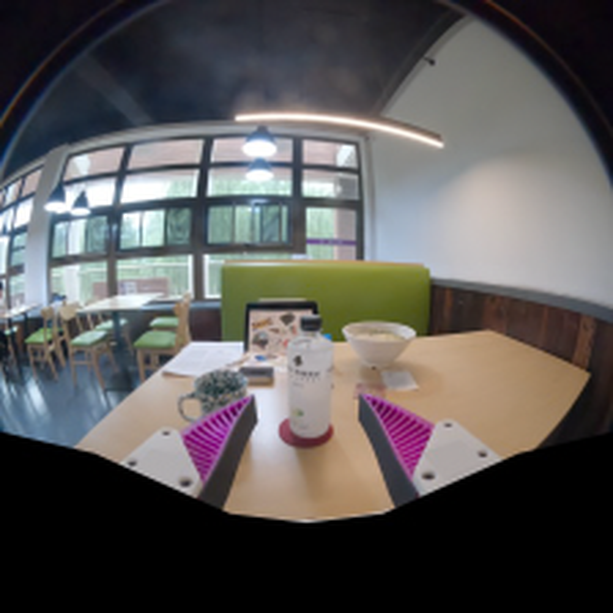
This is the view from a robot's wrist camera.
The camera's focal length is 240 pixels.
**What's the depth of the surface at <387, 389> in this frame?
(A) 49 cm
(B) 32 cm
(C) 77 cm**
A

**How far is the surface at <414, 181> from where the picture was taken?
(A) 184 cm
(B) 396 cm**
A

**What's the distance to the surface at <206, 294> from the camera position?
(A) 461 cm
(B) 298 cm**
B

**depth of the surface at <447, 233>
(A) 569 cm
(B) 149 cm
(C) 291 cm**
B

